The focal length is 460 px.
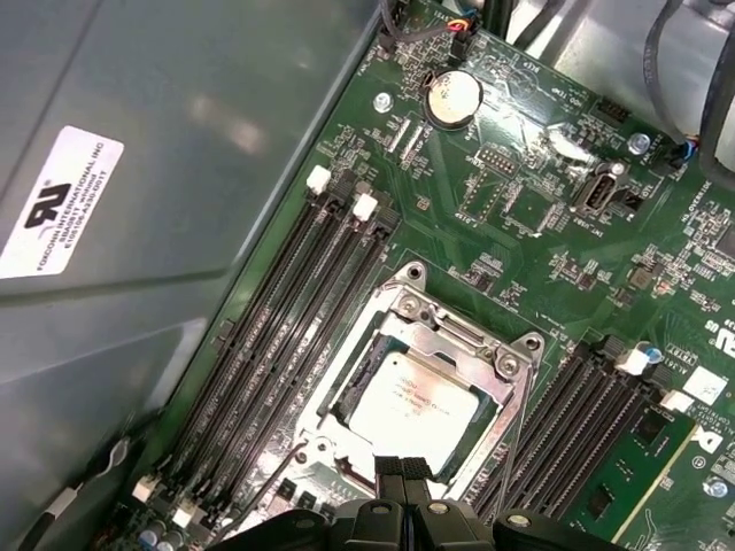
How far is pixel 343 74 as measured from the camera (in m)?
0.179

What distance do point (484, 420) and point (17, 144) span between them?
0.176 metres

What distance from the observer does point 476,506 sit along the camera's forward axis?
0.188 m

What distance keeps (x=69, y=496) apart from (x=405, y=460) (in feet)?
0.415

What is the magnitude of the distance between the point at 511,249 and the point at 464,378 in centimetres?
5.5

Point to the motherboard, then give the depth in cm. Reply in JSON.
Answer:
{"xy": [541, 264], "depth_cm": 18.2}

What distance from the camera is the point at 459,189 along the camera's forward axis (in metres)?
0.183

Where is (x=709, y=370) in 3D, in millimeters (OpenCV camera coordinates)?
(137, 35, 179)

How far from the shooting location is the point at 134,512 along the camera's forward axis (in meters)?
0.208

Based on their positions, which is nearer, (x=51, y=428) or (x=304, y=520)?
(x=304, y=520)

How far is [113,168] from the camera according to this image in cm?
9.0

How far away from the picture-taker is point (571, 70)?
0.188 m

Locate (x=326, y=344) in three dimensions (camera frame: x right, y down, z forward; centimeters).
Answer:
(-1.6, 2.6, 19.1)

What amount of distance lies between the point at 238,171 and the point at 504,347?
11.9cm

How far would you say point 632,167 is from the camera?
0.576ft

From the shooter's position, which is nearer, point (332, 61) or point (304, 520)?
point (304, 520)

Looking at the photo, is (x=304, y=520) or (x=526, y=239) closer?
(x=304, y=520)

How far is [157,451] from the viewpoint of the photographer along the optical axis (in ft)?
0.664

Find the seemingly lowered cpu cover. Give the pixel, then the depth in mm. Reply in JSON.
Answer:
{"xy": [459, 332], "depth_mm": 180}
